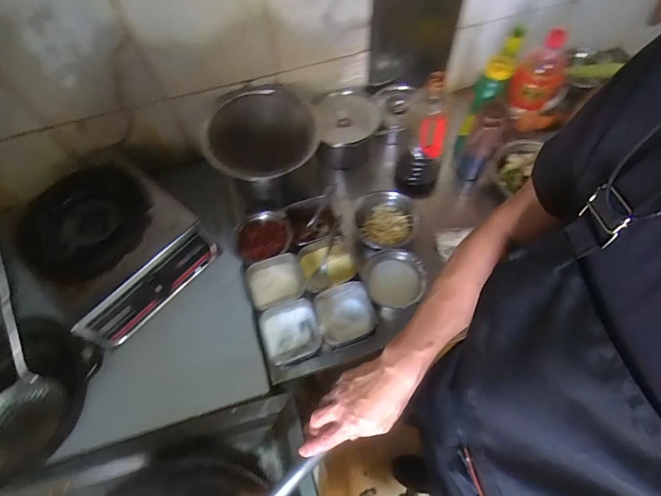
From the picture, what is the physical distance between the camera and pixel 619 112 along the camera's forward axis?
27.5 cm

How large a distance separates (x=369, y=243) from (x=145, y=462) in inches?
22.82

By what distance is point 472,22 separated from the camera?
88.1cm

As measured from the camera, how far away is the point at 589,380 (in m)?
0.252

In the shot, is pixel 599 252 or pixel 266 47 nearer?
pixel 599 252

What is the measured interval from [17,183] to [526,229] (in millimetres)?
1061

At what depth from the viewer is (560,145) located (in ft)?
1.162

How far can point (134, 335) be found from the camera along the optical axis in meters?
0.749

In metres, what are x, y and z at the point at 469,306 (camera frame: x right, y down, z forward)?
(0.175, 0.074, 0.479)

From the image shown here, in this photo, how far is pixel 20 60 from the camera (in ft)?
2.214

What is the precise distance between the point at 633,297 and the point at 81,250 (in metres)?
0.851

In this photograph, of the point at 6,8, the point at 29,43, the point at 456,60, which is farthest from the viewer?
the point at 456,60

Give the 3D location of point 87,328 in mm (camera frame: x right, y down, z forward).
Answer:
(-446, 148, 694)

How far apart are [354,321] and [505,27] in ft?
2.643

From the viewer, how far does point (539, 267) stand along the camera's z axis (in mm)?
305

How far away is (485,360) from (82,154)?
0.931 metres

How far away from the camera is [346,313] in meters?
0.748

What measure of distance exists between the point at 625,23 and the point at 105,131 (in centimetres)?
137.2

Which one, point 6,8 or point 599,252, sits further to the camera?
point 6,8

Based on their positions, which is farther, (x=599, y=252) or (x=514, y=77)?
(x=514, y=77)

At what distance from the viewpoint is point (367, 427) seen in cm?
48.2

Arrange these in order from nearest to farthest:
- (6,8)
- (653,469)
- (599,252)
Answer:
1. (653,469)
2. (599,252)
3. (6,8)

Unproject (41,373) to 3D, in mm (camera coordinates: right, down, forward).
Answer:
(-542, 235, 710)
